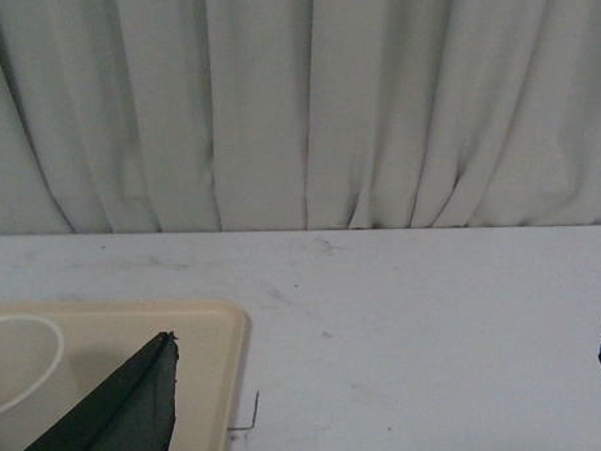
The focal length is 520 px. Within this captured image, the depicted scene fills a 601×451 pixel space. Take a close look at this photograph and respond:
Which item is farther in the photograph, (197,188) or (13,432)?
(197,188)

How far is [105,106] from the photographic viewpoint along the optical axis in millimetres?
518

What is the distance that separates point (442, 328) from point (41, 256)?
1.456ft

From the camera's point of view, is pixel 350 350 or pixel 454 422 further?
pixel 350 350

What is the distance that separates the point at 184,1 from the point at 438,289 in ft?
1.191

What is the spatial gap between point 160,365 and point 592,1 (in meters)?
0.523

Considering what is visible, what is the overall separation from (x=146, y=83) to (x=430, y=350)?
0.361m

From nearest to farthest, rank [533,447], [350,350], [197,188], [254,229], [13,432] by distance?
[13,432], [533,447], [350,350], [197,188], [254,229]

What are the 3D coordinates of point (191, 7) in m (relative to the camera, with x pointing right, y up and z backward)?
(-0.097, 0.195, -0.465)

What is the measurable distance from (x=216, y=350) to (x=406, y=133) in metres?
0.289

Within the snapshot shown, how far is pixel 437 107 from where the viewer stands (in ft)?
1.682

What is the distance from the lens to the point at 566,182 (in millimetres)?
571

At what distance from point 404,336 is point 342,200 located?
0.601 ft

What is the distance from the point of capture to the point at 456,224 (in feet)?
2.017

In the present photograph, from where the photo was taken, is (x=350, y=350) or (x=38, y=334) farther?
(x=350, y=350)

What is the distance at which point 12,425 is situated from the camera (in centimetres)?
30.9

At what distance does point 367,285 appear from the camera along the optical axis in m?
0.534

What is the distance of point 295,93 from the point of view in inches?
20.17

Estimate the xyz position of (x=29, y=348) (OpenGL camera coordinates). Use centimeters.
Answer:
(-19.4, -8.8, -38.1)

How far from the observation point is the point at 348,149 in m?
0.540

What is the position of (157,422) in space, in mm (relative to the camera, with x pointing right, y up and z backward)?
(-24, -34, -90)

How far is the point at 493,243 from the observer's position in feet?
1.936

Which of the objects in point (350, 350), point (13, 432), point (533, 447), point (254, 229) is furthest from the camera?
point (254, 229)
